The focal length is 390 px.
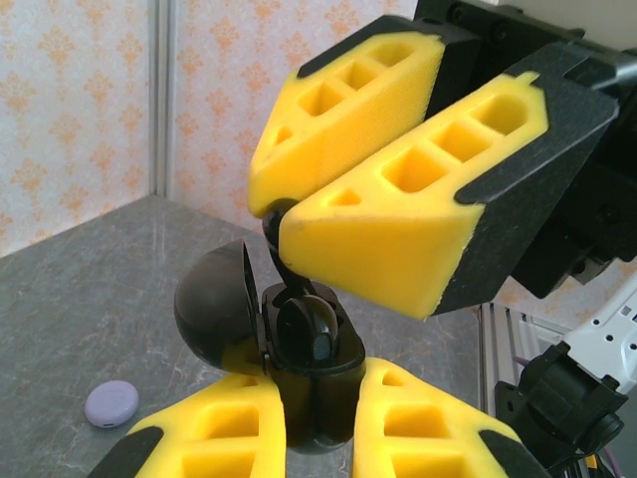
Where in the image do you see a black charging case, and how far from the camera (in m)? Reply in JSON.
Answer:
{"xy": [309, 349], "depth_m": 0.075}

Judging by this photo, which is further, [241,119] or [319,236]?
[241,119]

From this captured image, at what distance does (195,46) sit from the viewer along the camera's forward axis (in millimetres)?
734

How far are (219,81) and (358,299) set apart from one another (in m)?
0.49

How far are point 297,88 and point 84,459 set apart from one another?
410mm

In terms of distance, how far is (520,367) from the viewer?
59.1 centimetres

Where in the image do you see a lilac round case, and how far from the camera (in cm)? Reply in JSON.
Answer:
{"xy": [112, 403], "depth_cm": 39.2}

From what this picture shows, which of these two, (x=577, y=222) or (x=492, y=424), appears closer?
(x=492, y=424)

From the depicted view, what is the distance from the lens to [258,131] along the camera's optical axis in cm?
76.3

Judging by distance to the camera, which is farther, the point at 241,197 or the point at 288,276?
the point at 241,197

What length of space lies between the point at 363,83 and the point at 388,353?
51.1 cm

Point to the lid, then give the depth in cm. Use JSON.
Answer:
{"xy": [209, 308], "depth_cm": 7.2}

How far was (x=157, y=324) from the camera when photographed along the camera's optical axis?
523 millimetres

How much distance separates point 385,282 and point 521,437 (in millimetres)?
463

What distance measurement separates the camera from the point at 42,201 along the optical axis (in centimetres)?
63.8

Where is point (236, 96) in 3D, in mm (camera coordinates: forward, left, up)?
(748, 148, 275)

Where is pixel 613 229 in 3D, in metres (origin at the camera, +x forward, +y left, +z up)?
(0.102, -0.079, 0.003)

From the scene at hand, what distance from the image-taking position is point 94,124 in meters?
0.68

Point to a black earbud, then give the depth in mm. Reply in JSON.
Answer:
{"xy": [289, 277], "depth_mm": 99}

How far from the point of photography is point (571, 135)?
0.07m

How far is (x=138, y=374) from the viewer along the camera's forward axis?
0.45m
